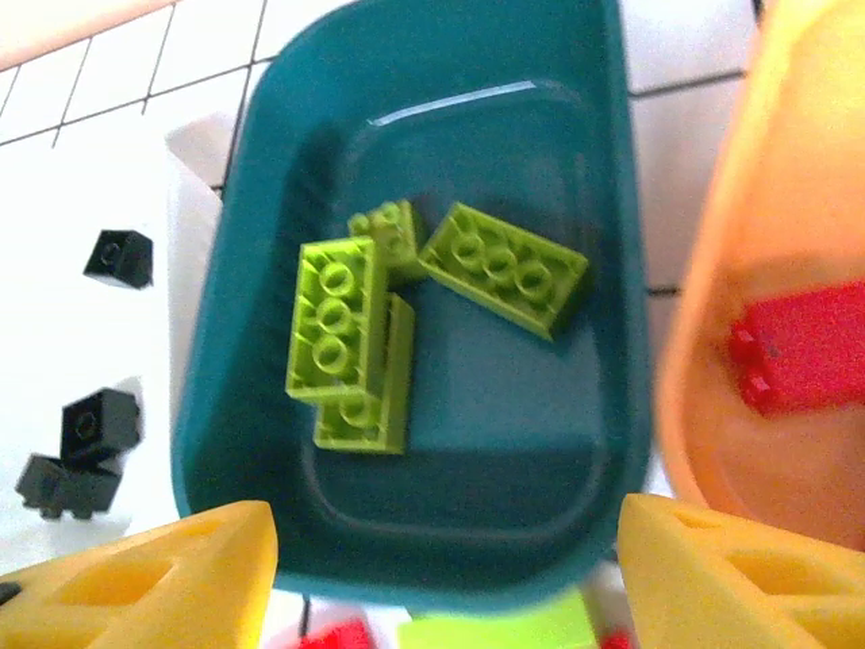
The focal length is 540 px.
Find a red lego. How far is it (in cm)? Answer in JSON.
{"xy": [804, 345], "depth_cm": 15.7}
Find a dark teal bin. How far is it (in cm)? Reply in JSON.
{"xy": [541, 392], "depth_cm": 21.3}
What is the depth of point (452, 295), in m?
0.243
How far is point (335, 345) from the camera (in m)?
0.209
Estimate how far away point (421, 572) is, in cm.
17.0
